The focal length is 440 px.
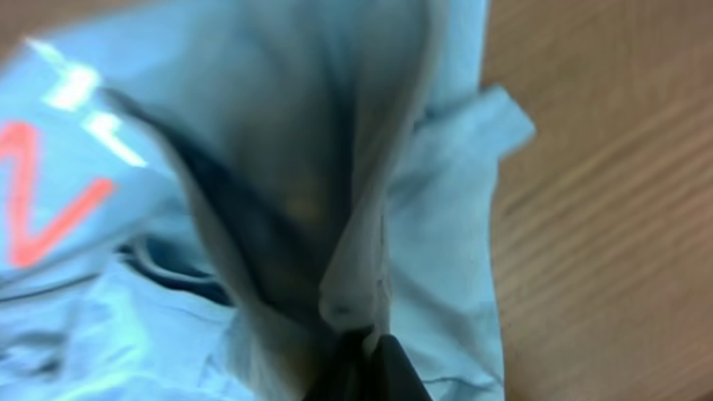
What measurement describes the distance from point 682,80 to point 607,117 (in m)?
0.04

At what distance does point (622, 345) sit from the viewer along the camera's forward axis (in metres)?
0.25

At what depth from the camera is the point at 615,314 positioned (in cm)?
23.9

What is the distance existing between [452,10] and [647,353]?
22.8cm

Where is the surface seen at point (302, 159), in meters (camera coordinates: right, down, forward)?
(-0.022, -0.017, 0.180)

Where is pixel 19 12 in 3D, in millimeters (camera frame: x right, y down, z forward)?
(-122, -68, 160)

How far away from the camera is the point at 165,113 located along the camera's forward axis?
0.558ft

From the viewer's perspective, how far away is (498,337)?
0.706ft

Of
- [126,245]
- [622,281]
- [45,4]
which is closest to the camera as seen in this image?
[45,4]

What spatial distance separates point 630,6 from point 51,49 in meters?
0.23

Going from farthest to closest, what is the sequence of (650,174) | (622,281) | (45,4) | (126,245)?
(622,281) → (650,174) → (126,245) → (45,4)

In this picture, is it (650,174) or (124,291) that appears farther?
(650,174)

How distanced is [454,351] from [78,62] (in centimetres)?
20.0

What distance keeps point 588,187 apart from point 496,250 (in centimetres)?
5.4

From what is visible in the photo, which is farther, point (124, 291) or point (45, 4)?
point (124, 291)

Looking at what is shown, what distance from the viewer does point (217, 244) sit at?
17.9cm

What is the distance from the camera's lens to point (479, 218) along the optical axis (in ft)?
0.65

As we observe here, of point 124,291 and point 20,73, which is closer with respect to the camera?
point 20,73

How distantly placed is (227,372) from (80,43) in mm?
145

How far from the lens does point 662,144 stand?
0.673ft

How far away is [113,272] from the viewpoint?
18.5cm

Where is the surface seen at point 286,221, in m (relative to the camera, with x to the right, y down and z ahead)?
(-0.029, 0.009, 0.183)

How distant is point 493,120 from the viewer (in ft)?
0.61
